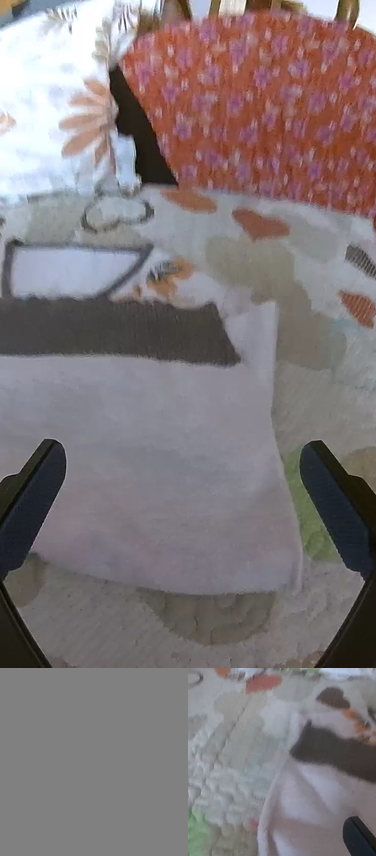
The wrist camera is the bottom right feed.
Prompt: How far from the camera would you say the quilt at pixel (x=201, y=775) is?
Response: Close to 25.5cm.

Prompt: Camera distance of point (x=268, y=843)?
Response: That's 16.7cm.

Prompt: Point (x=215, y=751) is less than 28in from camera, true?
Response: Yes

